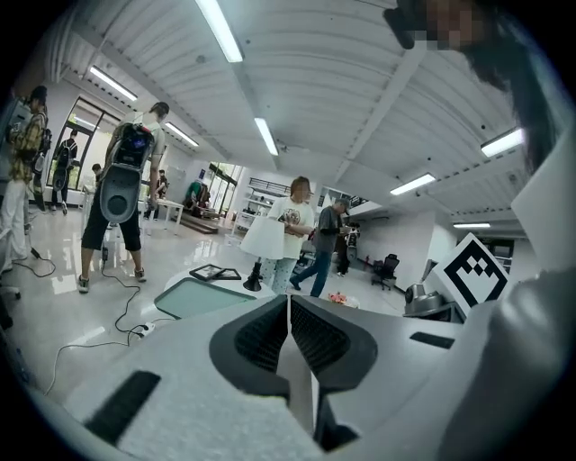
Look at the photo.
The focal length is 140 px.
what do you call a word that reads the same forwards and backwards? it's called a palindrome.
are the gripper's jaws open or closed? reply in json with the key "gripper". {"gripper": "closed"}
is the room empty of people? no, there are several people standing around in it.
Where along the depth axis is the tray at [202, 295], counting from the camera? Answer in meters. Answer in JSON. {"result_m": 0.44}
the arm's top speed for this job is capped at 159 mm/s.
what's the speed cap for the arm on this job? the arm is capped at 159 mm/s.
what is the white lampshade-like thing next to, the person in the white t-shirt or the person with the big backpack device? the person in the white t-shirt
